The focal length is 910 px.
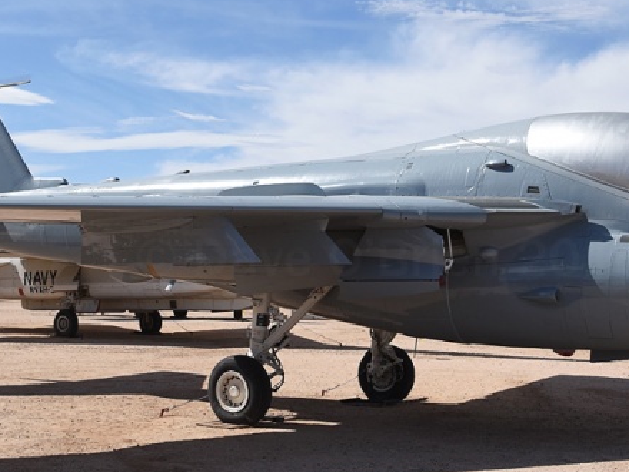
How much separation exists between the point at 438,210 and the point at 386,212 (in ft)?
1.73

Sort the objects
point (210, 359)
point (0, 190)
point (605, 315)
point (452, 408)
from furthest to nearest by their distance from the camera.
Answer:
1. point (210, 359)
2. point (0, 190)
3. point (452, 408)
4. point (605, 315)

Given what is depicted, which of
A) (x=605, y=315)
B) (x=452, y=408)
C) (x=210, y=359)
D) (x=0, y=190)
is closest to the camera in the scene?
(x=605, y=315)

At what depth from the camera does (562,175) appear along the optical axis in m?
9.67

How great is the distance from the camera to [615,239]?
29.9 feet

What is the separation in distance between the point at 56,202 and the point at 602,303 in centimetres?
545

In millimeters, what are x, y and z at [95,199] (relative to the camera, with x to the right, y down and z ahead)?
(-2134, -355, 9136)

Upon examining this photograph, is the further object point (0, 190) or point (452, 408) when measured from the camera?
point (0, 190)

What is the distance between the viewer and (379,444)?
9.67 metres

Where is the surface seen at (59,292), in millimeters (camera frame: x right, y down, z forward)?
(-7011, 1567, 25859)

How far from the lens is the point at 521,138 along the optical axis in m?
10.3

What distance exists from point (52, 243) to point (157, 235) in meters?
3.20

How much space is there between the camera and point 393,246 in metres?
10.00

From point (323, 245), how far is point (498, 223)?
1.89 metres

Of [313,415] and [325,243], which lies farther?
[313,415]

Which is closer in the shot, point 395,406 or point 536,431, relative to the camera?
point 536,431

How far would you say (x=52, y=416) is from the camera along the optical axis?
1147 cm

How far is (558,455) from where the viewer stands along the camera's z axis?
29.1 feet

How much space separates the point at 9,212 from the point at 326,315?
4019 millimetres

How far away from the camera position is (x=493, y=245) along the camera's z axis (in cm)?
978

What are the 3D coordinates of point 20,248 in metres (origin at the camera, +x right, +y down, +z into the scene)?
(-4.15, 0.18, 13.36)

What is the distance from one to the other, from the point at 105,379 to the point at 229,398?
540cm

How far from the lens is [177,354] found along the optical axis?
20.7 metres
